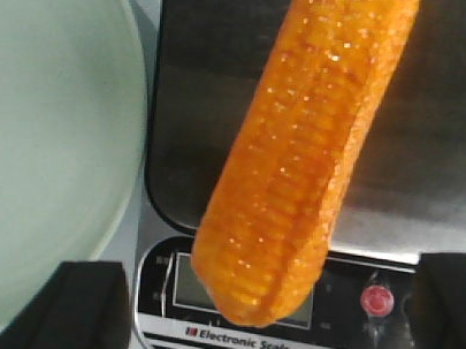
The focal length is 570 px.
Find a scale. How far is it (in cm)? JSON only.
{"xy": [448, 180], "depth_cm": 19.4}
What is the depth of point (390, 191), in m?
0.20
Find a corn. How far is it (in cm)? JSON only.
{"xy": [264, 235], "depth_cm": 16.3}
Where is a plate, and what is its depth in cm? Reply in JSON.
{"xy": [18, 66], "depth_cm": 25.0}
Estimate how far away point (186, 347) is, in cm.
22.5
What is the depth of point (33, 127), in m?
0.25
